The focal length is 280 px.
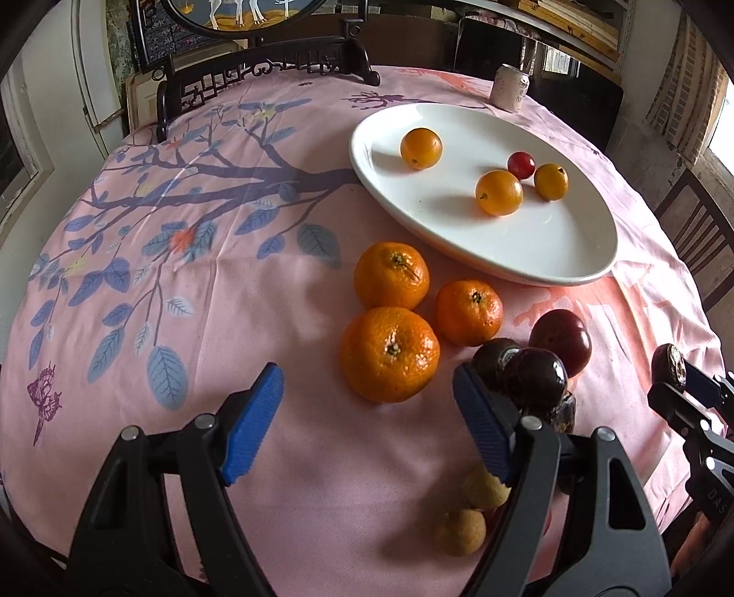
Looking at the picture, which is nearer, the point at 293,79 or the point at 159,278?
the point at 159,278

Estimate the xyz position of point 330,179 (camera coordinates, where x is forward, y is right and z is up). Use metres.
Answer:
(0.222, -0.031, 0.094)

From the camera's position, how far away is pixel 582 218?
21.0cm

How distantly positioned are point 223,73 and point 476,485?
1.909ft

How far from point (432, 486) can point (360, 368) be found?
69mm

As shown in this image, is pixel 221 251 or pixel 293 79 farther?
pixel 293 79

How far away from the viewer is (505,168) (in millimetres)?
250

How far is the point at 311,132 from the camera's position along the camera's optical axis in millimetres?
269

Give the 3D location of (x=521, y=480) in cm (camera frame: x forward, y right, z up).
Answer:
(4.9, 3.7, -4.6)

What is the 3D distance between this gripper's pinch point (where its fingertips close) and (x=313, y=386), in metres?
0.029

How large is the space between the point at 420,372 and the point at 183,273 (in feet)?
0.539

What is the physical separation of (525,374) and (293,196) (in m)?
0.197

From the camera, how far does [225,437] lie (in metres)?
0.067

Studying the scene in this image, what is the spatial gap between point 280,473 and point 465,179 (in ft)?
0.841

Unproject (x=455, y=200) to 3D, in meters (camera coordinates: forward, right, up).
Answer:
(0.211, 0.071, 0.073)

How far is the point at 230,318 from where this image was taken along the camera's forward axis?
0.150 m

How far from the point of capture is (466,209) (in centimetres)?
20.6

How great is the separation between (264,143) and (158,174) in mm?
136

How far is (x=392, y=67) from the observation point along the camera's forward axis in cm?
50.5

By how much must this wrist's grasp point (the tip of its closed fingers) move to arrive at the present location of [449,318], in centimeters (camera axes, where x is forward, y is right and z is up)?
(0.5, 4.1, 2.2)

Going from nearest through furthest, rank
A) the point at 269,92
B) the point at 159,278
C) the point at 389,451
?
the point at 389,451, the point at 159,278, the point at 269,92

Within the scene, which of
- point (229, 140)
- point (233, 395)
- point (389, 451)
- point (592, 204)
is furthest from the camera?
point (229, 140)

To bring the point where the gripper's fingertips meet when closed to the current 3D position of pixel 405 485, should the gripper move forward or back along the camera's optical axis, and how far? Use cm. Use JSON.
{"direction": "back", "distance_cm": 2.3}

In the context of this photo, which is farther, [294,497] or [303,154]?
[303,154]

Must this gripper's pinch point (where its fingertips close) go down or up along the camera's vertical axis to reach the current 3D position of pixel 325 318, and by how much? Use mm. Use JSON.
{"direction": "up", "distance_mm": 20}

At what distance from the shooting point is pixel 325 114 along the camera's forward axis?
0.295 m

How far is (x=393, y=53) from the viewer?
821 millimetres
